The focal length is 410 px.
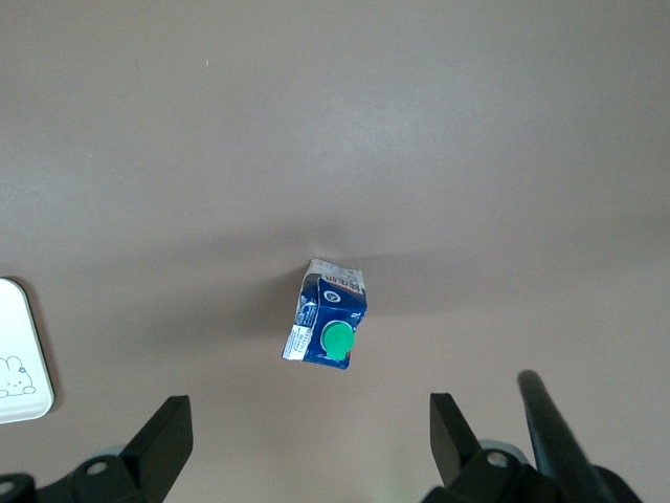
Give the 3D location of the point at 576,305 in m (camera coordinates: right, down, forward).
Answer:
(0.364, 0.080, 0.612)

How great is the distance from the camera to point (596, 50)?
54.3 cm

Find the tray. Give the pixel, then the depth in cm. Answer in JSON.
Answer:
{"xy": [16, 346], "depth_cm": 59.0}

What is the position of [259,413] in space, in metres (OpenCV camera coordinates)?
(-0.123, 0.251, 0.632)

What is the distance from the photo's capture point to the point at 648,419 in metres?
0.652

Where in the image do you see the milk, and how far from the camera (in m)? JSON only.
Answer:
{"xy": [327, 323], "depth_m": 0.402}

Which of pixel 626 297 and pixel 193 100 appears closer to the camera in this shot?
pixel 193 100

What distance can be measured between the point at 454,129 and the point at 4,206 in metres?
0.637

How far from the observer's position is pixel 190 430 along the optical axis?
15.4cm

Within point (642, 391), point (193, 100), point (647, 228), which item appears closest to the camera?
point (193, 100)

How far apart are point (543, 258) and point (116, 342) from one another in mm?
649

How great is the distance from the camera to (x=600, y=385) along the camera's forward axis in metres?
0.638

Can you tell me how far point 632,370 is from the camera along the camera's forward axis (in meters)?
0.635

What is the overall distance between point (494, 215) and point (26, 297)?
68.8 cm

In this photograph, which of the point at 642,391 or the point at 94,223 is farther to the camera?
the point at 642,391

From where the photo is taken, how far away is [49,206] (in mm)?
564

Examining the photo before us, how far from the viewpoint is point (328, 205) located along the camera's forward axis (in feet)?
1.884

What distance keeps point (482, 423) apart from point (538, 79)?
52.2 centimetres

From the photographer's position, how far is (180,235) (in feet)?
1.891
